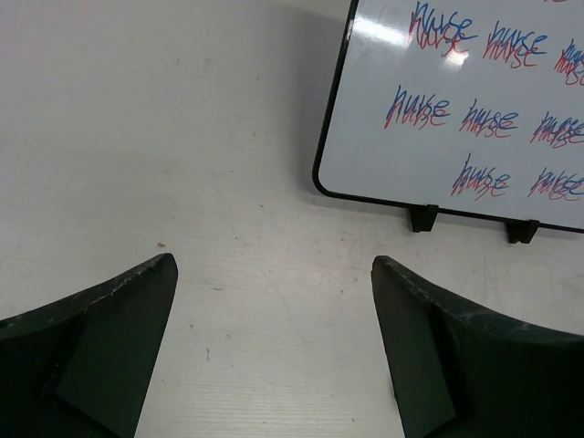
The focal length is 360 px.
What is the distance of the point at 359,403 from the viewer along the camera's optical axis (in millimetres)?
355

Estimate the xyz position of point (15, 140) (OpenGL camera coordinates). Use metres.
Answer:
(-0.245, 0.075, -0.321)

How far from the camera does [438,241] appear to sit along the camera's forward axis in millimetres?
424

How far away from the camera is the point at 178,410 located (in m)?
0.309

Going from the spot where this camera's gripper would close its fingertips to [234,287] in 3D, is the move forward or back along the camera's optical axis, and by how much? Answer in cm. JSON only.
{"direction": "forward", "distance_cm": 19.6}

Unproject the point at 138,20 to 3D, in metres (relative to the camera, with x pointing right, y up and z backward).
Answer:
(-0.158, 0.218, -0.382)

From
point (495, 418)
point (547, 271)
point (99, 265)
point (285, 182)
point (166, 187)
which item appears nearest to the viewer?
point (495, 418)

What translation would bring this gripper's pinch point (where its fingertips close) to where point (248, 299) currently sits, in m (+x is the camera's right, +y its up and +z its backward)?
(-0.030, -0.058, -0.198)

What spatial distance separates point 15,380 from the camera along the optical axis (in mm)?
63

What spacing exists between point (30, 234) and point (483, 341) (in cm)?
35.4

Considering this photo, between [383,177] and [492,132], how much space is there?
0.127 m

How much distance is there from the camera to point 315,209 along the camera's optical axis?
0.388 meters

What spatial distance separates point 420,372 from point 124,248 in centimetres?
29.4

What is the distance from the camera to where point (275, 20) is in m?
0.431

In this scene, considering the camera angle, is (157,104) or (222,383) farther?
(157,104)

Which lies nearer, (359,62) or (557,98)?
(359,62)

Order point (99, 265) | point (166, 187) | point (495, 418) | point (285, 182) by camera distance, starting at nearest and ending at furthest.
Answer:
1. point (495, 418)
2. point (99, 265)
3. point (166, 187)
4. point (285, 182)

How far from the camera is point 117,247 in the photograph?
32.5 centimetres

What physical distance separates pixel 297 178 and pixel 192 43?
0.190 meters

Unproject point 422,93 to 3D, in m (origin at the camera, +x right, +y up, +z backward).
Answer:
(0.132, 0.125, -0.344)

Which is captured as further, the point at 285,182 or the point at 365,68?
the point at 285,182

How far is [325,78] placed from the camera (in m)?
0.431

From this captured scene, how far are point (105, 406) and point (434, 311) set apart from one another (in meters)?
0.089

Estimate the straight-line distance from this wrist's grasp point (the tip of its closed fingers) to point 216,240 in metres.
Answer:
0.211

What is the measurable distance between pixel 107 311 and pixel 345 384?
31.3cm

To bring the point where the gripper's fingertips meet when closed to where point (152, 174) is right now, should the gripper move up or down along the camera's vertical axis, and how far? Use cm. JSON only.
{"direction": "up", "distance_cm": 6.3}

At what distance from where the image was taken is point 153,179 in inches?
13.69
